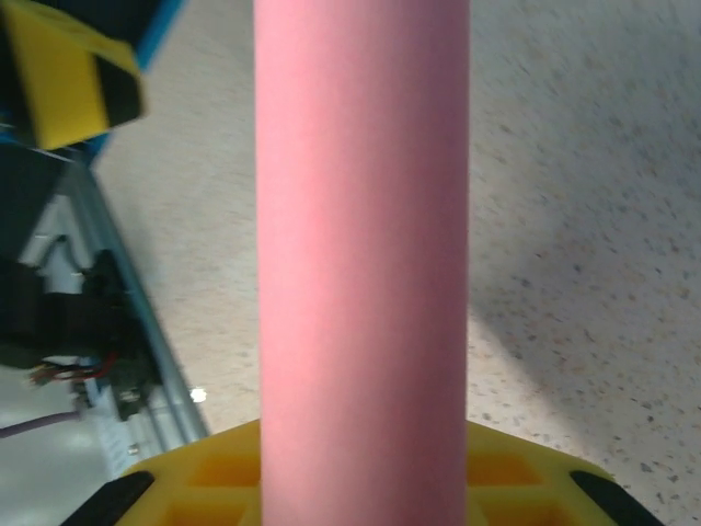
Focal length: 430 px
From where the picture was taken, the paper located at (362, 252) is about 4 cm away.
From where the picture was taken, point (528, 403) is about 22 cm away.
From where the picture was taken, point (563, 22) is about 24 cm away.
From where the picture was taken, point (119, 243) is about 50 cm away.
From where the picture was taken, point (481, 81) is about 26 cm away.
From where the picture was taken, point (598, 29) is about 23 cm away.
